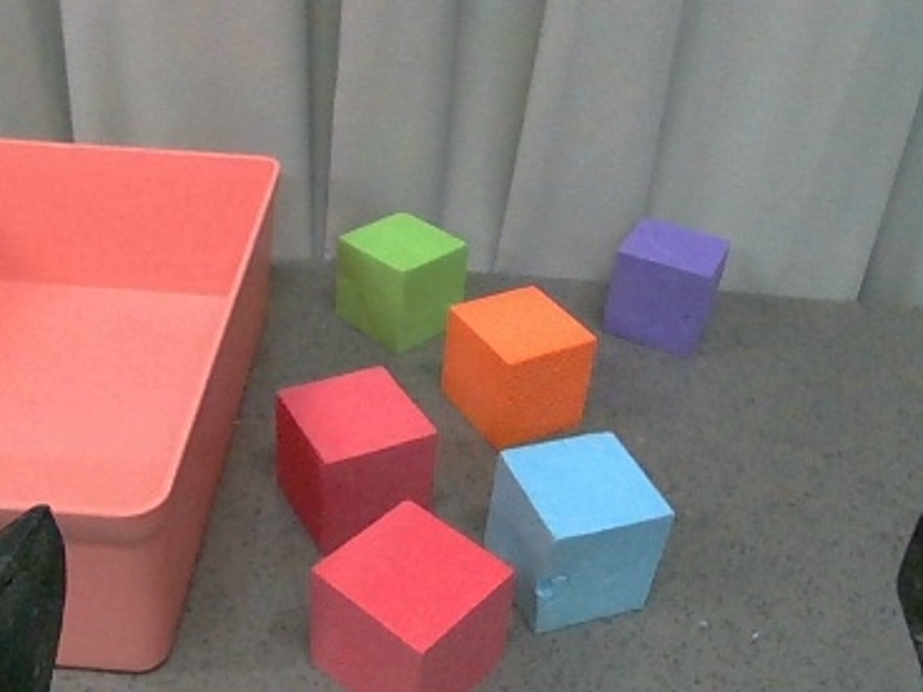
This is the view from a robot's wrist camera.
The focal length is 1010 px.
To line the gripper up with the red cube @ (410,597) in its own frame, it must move 205 millimetres down.
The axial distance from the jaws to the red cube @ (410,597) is 211 millimetres.
